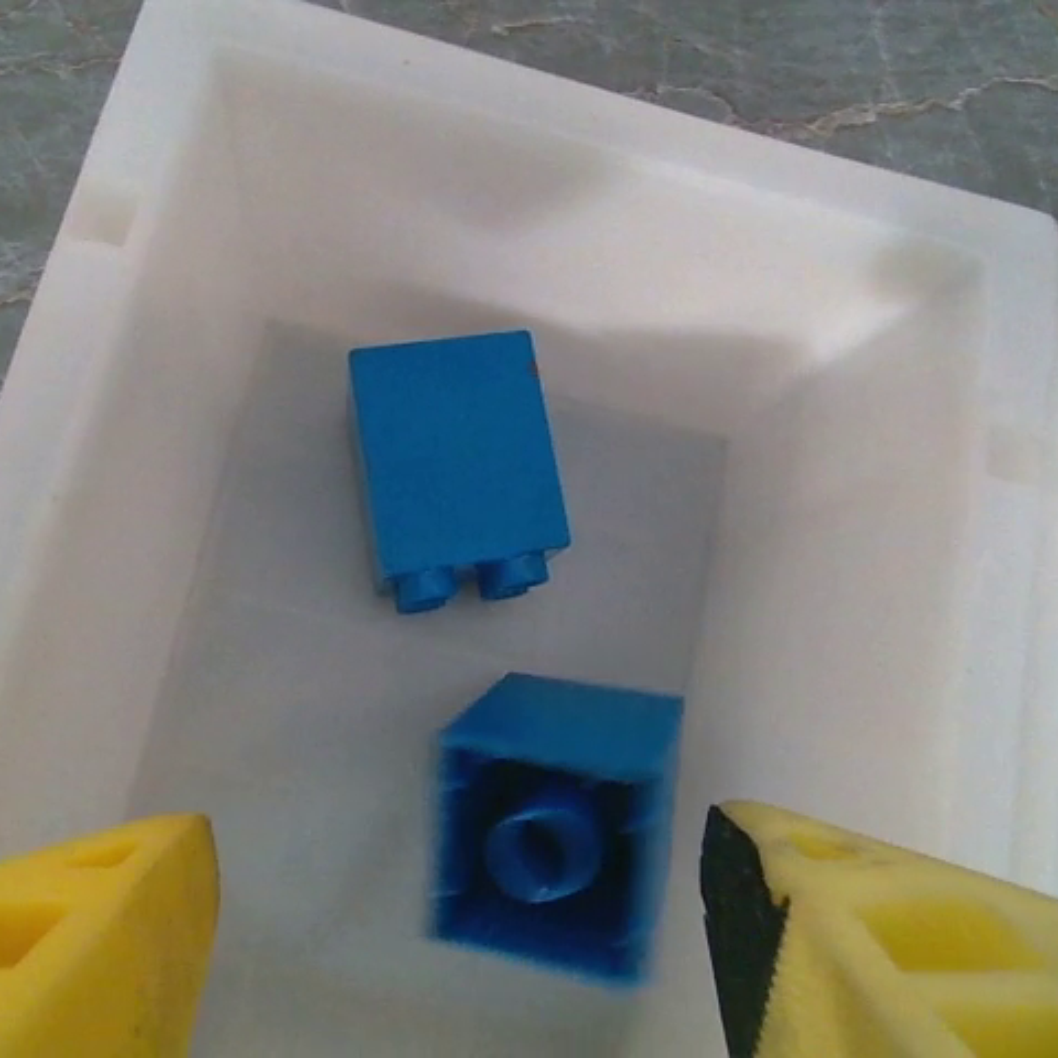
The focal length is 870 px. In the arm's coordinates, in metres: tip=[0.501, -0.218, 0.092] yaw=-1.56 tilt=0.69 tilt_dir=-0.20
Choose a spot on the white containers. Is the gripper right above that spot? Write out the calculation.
White containers: at (164, 267)
Where the gripper would land: (393, 799)
Gap right in the picture: about -0.034 m
Gap up in the picture: about 0.066 m
Picture right, in the arm's axes = (cos(yaw), sin(yaw)) = (cos(-1.56), sin(-1.56)) = (0.011, -1.000)
Picture up, in the arm's axes = (-sin(yaw), cos(yaw)) = (1.000, 0.011)
Move = gap right * picture right + gap up * picture up = -0.034 * (0.011, -1.000) + 0.066 * (1.000, 0.011) = (0.066, 0.035) m
Target = tip + move = (0.501, -0.218) + (0.066, 0.035) = (0.567, -0.183) m
Length of the move = sqrt(0.066^2 + 0.035^2) = 0.075 m
Lined up (within 0.02 m)? 0.075 >= 0.02, so no
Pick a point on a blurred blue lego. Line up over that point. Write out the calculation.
Blurred blue lego: at (545, 825)
Where the gripper would land: (393, 799)
Gap right in the picture: about 0.017 m
Gap up in the picture: about 0.000 m
Picture right, in the arm's axes = (cos(yaw), sin(yaw)) = (cos(-1.56), sin(-1.56)) = (0.011, -1.000)
Picture up, in the arm's axes = (-sin(yaw), cos(yaw)) = (1.000, 0.011)
Move = gap right * picture right + gap up * picture up = 0.017 * (0.011, -1.000) + 0.000 * (1.000, 0.011) = (0.000, -0.017) m
Target = tip + move = (0.501, -0.218) + (0.000, -0.017) = (0.501, -0.235) m
Length of the move = sqrt(0.000^2 + (-0.017)^2) = 0.017 m
Already lined up (within 0.02 m)? 0.017 < 0.02, so yes
